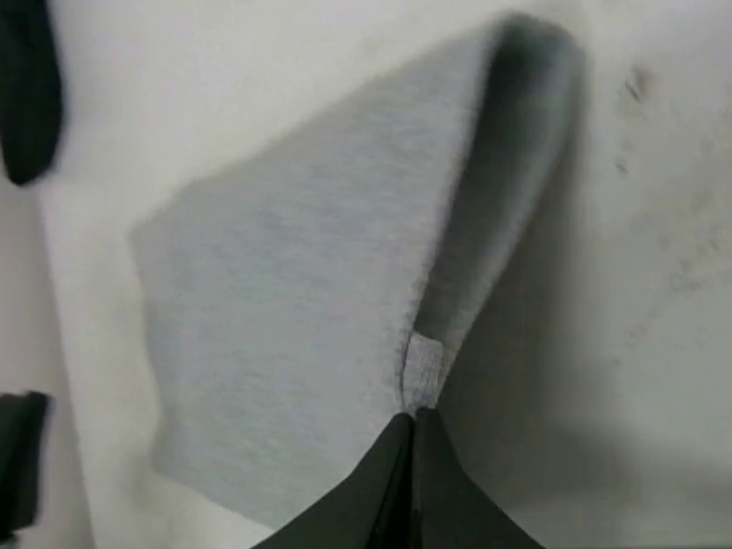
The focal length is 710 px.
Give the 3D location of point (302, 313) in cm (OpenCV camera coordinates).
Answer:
(-2.5, 1.6, 28.9)

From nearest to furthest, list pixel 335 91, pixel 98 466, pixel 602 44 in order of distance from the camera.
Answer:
pixel 602 44
pixel 335 91
pixel 98 466

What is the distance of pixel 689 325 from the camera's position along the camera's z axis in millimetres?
158

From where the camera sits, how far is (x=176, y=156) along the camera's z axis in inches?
16.95

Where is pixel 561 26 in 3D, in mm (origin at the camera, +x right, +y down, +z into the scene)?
(51, -64, 185)

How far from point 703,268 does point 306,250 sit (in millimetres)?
164

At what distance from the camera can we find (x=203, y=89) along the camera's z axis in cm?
38.8

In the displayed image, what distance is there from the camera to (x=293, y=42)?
0.304m

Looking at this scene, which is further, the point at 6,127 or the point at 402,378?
the point at 6,127

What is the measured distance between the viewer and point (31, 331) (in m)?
0.805

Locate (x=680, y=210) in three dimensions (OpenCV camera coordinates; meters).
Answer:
(0.072, -0.015, 0.159)

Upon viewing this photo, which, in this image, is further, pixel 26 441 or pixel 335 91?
pixel 26 441

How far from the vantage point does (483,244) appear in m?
0.200

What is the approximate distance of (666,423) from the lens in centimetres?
16.5

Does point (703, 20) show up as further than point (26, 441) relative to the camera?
No

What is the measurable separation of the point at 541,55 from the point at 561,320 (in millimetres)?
70

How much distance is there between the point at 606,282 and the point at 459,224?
0.156ft

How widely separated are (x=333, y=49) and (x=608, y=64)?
131 millimetres

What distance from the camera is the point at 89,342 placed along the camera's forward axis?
66.6cm

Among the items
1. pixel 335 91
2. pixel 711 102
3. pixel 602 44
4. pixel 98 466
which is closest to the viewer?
pixel 711 102

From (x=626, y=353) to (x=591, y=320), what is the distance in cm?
1.3

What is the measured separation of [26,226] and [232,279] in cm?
57.1

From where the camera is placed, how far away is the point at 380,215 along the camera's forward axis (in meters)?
0.241
